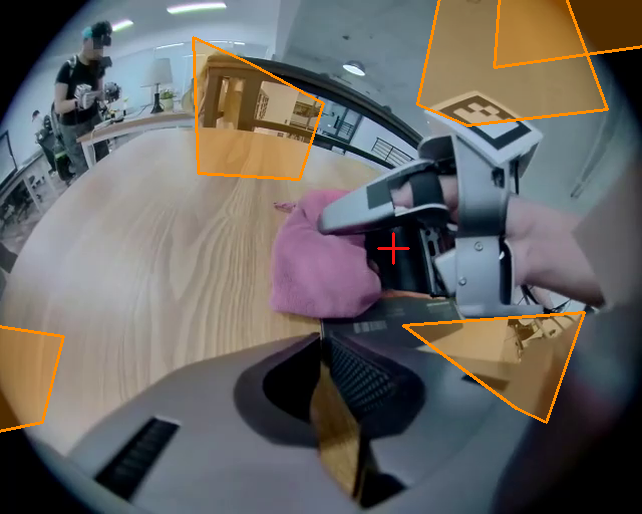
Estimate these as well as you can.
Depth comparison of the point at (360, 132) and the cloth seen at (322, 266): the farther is the point at (360, 132).
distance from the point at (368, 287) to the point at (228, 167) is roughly 27.5 cm
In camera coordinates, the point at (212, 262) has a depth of 11.0 cm.
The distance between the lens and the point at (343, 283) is 10.7 cm.
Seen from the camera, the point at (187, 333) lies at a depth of 7.3 cm.
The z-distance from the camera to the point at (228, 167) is 20.7 cm.
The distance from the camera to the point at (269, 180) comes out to 21.9 cm.
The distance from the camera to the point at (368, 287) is 10.7 cm.
